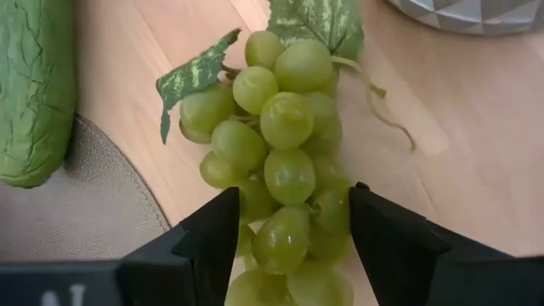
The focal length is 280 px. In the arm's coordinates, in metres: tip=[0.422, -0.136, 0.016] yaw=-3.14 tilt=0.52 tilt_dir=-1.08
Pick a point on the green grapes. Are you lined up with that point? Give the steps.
Green grapes: at (285, 161)
Spot straight below the gripper: (297, 197)
Offset right in the image: about -0.001 m
Offset up in the image: about 0.013 m
Image right, in the arm's axes = (cos(yaw), sin(yaw)) = (cos(-3.14), sin(-3.14)) = (-1.000, -0.002)
Image up, in the arm's axes = (-sin(yaw), cos(yaw)) = (0.002, -1.000)
Move = offset right * image right + offset up * image up = -0.001 * (-1.000, -0.002) + 0.013 * (0.002, -1.000) = (0.001, -0.013) m
New position = tip + move = (0.422, -0.136) + (0.001, -0.013) = (0.423, -0.149) m
Distance to move = sqrt(0.001^2 + (-0.013)^2) = 0.013 m
Lined up (within 0.02 m)? 0.013 < 0.02, so yes
